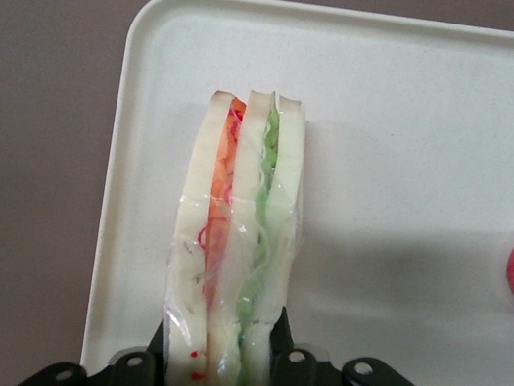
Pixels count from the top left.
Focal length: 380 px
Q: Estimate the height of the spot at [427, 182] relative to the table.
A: roughly 0.0 inches
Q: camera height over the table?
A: roughly 8.7 inches
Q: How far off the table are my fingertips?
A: roughly 2.5 inches
